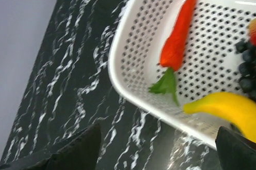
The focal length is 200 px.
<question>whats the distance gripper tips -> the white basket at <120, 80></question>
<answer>19.3cm.</answer>
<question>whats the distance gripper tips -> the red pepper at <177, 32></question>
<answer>24.1cm.</answer>
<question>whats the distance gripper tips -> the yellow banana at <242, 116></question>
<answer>13.6cm.</answer>
